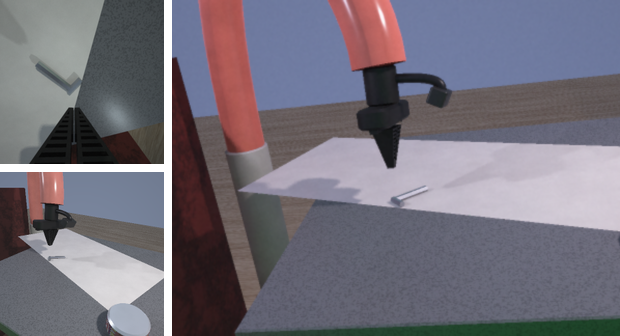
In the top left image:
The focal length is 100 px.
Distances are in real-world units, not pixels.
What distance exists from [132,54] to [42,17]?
5.17 inches

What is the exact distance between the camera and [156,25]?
5.80 inches

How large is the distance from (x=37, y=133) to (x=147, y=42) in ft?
0.764

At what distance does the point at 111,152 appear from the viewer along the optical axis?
524 millimetres

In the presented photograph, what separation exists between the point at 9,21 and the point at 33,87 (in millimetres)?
82

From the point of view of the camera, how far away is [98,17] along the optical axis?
0.416 ft

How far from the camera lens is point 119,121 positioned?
213mm

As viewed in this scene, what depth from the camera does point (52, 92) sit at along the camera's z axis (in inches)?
6.08

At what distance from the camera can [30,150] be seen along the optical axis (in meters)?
0.195

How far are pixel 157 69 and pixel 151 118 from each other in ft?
0.375

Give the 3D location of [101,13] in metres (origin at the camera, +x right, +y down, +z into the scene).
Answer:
(0.023, -0.083, 0.126)

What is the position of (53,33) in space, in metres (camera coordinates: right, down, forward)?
(-0.035, -0.059, 0.123)

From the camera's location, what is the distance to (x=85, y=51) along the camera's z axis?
0.459ft

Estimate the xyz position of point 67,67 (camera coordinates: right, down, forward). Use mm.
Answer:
(-21, -20, 144)

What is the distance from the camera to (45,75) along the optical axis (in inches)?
5.57

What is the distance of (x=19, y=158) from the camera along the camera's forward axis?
0.197 meters

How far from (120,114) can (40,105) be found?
0.492 feet
